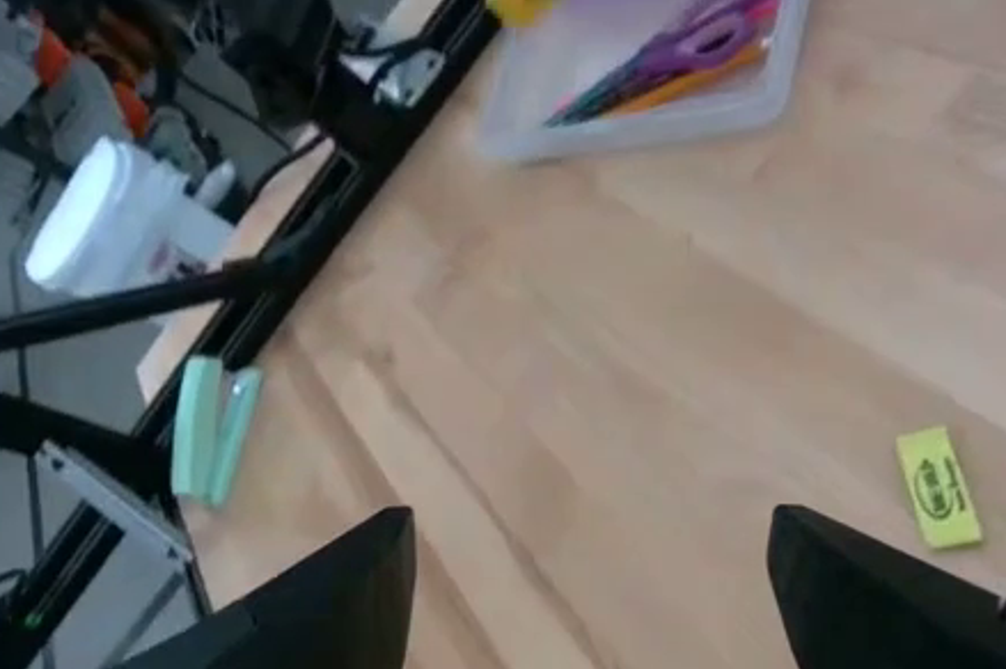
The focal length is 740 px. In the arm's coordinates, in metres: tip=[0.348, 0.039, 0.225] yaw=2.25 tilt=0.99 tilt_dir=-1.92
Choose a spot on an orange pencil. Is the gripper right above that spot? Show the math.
Orange pencil: pixel (656, 97)
Going straight down, the gripper lands at: (939, 667)
Gap right in the picture ≈ -0.084 m
Gap up in the picture ≈ 0.339 m
Picture right, in the arm's axes = (cos(yaw), sin(yaw)) = (cos(2.25), sin(2.25)) = (-0.628, 0.778)
Picture up, in the arm's axes = (-sin(yaw), cos(yaw)) = (-0.778, -0.628)
Move = gap right × picture right + gap up × picture up = -0.084 × (-0.628, 0.778) + 0.339 × (-0.778, -0.628) = (-0.211, -0.278) m
Target = tip + move = (0.348, 0.039) + (-0.211, -0.278) = (0.137, -0.239) m
Distance to move = √((-0.211)² + (-0.278)²) = 0.349 m
Lined up (within 0.02 m)? 0.349 ≥ 0.02, so no
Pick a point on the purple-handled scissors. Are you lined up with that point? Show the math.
Purple-handled scissors: pixel (711, 28)
Going straight down, the gripper lands at: (939, 667)
Gap right in the picture ≈ -0.039 m
Gap up in the picture ≈ 0.351 m
Picture right, in the arm's axes = (cos(yaw), sin(yaw)) = (cos(2.25), sin(2.25)) = (-0.628, 0.778)
Picture up, in the arm's axes = (-sin(yaw), cos(yaw)) = (-0.778, -0.628)
Move = gap right × picture right + gap up × picture up = -0.039 × (-0.628, 0.778) + 0.351 × (-0.778, -0.628) = (-0.249, -0.251) m
Target = tip + move = (0.348, 0.039) + (-0.249, -0.251) = (0.099, -0.212) m
Distance to move = √((-0.249)² + (-0.251)²) = 0.354 m
Lined up (within 0.02 m)? 0.354 ≥ 0.02, so no
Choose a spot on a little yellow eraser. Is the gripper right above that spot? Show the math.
Little yellow eraser: pixel (940, 496)
Going straight down, the gripper lands at: (939, 667)
Gap right in the picture ≈ 0.015 m
Gap up in the picture ≈ 0.063 m
Picture right, in the arm's axes = (cos(yaw), sin(yaw)) = (cos(2.25), sin(2.25)) = (-0.628, 0.778)
Picture up, in the arm's axes = (-sin(yaw), cos(yaw)) = (-0.778, -0.628)
Move = gap right × picture right + gap up × picture up = 0.015 × (-0.628, 0.778) + 0.063 × (-0.778, -0.628) = (-0.058, -0.028) m
Target = tip + move = (0.348, 0.039) + (-0.058, -0.028) = (0.290, 0.011) m
Distance to move = √((-0.058)² + (-0.028)²) = 0.064 m
Lined up (within 0.02 m)? 0.064 ≥ 0.02, so no
